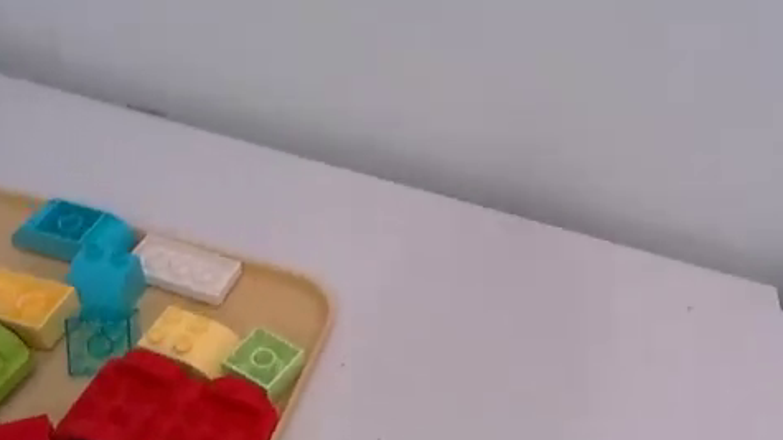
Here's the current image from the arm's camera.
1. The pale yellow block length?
approximately 4.4cm
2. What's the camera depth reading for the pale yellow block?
approximately 35.9cm
